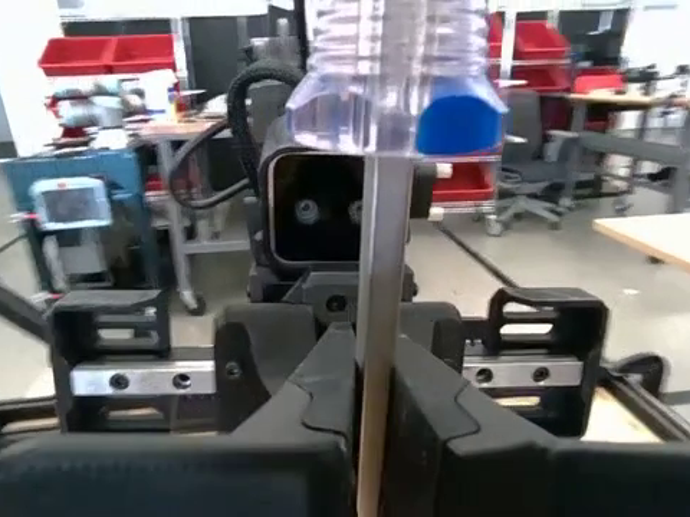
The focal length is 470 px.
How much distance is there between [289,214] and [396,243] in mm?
91

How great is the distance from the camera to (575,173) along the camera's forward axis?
368.3cm

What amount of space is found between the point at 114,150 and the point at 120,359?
2144 mm

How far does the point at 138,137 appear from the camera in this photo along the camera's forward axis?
2.056 meters

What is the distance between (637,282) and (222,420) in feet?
10.077

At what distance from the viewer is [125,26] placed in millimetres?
3514

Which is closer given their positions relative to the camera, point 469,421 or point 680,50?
point 469,421

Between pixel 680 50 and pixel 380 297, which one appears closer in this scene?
pixel 380 297

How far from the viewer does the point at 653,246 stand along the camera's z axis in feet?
3.631

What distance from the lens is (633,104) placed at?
3164 mm

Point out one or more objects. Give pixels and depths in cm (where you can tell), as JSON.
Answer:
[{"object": "clear handle", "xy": [393, 72]}, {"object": "silver shaft", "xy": [377, 316], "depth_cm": 8.1}]

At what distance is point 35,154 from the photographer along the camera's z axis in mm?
2039

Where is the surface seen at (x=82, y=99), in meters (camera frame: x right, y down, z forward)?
(-1.180, -0.715, 2.011)

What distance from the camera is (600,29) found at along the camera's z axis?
3.757 m

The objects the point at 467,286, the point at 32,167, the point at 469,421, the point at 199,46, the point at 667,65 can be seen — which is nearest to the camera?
the point at 469,421

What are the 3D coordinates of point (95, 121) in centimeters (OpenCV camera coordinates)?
(-113.9, -62.7, 204.6)

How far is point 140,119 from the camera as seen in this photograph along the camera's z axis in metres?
2.112

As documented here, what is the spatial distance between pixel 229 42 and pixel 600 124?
2.897 m
